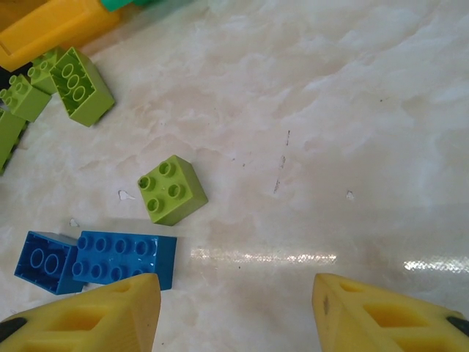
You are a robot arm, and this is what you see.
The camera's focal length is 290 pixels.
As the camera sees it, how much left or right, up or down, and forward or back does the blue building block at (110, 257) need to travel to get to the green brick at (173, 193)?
4.0 cm right; 3.9 cm up; 0.6 cm back.
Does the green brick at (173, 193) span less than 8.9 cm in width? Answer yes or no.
Yes.
